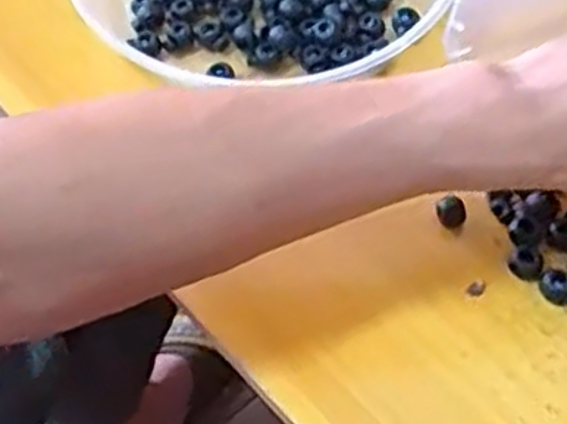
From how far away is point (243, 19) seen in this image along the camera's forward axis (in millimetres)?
517

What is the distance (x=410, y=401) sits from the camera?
0.42 meters

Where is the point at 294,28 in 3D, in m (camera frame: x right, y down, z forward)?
(0.006, -0.103, 0.513)

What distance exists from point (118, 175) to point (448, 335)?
190 millimetres

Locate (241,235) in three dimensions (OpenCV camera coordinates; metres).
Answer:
(-0.016, 0.009, 0.351)

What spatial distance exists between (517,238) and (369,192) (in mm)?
126

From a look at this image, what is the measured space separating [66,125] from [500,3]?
0.27 m

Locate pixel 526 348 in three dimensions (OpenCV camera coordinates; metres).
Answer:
(0.109, 0.061, 0.430)

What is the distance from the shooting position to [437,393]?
42.3 cm

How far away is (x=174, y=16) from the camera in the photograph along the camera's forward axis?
0.53 m

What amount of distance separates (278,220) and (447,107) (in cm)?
7.9

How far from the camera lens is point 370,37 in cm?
51.3

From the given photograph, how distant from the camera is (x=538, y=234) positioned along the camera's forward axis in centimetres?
44.9

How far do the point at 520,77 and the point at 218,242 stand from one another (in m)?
0.14

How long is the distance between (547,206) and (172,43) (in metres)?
0.22

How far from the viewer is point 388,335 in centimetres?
44.0

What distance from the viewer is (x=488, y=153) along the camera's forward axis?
0.36 m

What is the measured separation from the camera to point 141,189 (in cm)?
32.4
